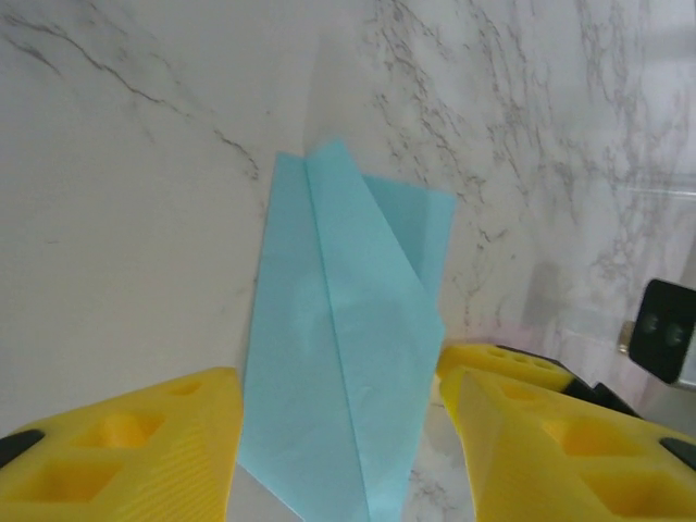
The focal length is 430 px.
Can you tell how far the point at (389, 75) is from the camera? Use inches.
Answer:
6.1
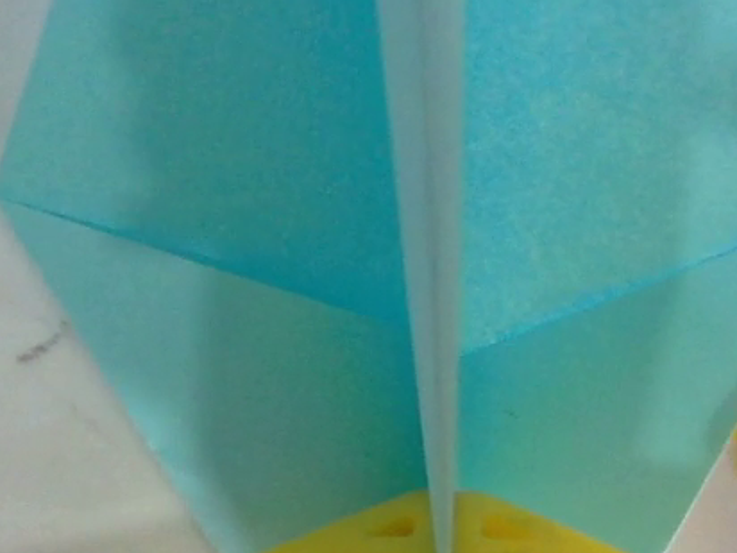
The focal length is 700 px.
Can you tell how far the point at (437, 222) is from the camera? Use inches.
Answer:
3.9
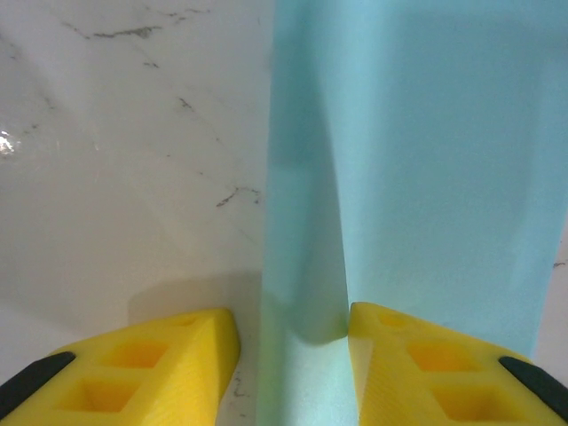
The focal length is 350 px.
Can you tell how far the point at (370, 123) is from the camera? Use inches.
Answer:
3.3
